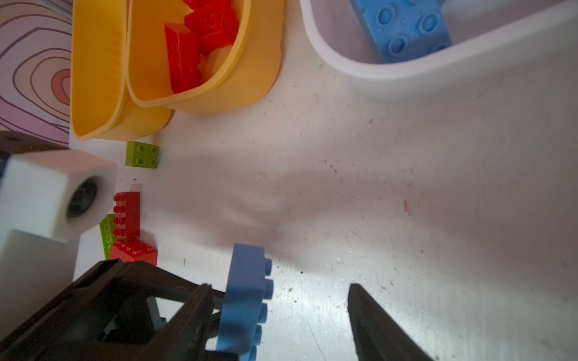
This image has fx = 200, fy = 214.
- the white plastic tub located at x=502, y=33 target offset from the fingertips: 7.9 cm right, then 9.8 cm up, then 2.1 cm forward
- TCP to the yellow-orange plastic tub located at x=241, y=69 along tool axis: 10.4 cm
- end effector approach distance the small green brick located at x=141, y=152: 19.8 cm
- forward fingertip travel left to the blue brick located at x=404, y=26: 7.6 cm
- side shift to align with the blue brick located at x=404, y=26: 7.4 cm right
- lateral correction for the small green brick located at x=141, y=152: left
- fingertip centering move for the yellow-orange plastic tub located at x=241, y=69: 2.4 cm left, then 8.8 cm up
